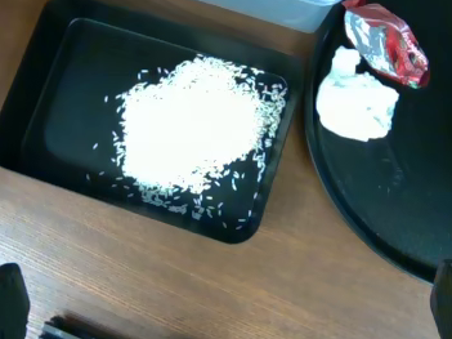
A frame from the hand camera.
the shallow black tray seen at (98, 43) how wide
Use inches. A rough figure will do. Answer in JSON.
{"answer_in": 8}
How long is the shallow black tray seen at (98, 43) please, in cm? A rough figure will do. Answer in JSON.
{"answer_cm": 27}
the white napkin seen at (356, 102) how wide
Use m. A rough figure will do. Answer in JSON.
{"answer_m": 0.08}
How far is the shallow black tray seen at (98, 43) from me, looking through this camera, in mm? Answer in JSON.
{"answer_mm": 449}
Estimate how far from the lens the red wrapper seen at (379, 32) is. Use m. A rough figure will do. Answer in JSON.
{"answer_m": 0.41}
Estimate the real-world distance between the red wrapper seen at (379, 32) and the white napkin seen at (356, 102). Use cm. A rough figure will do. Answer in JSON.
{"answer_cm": 7}
